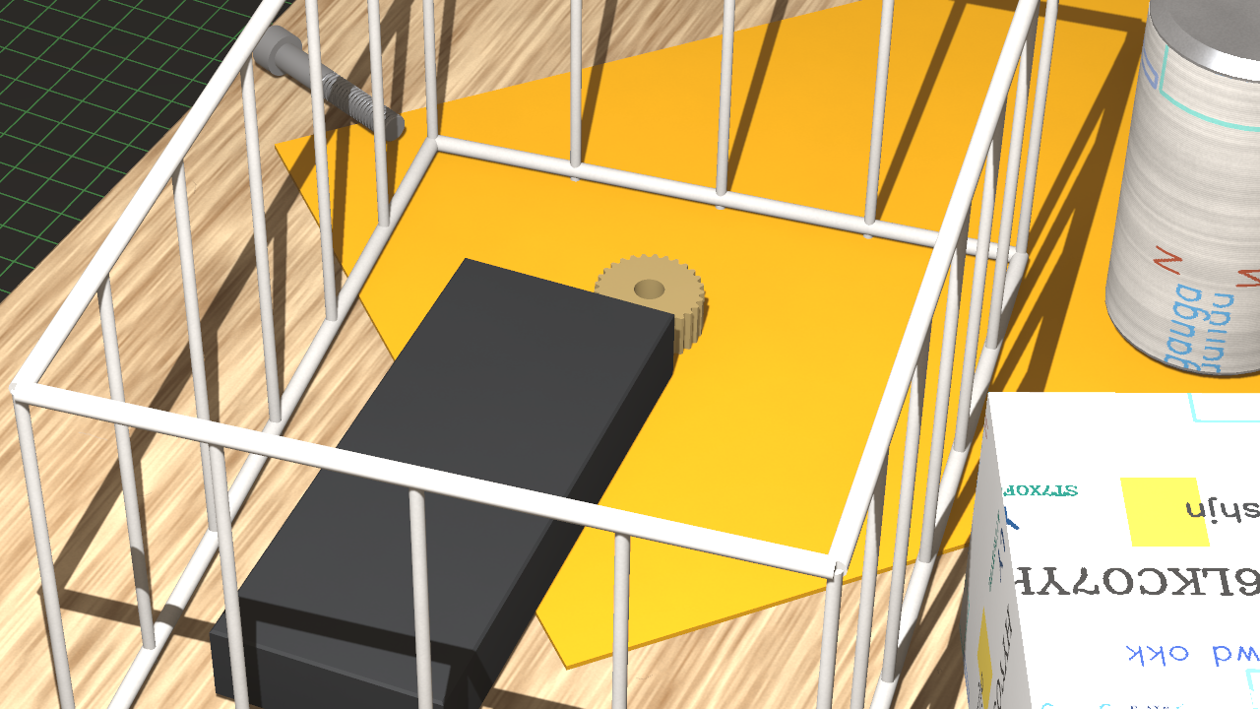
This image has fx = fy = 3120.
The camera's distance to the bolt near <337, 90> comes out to 106.9 centimeters.
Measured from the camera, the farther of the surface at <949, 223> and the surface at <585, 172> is the surface at <585, 172>.
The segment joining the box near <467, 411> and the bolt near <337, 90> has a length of 18.6 centimeters.
